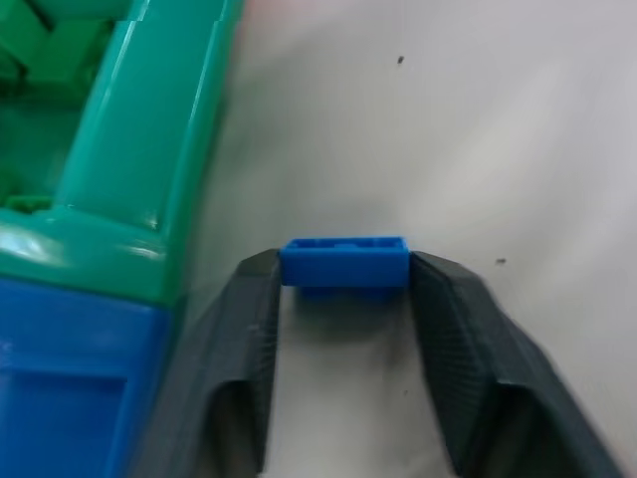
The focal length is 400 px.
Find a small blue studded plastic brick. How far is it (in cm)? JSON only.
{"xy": [344, 262], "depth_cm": 10.0}
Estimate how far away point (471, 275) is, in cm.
8.4
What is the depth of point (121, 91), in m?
0.094
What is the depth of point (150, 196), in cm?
9.1
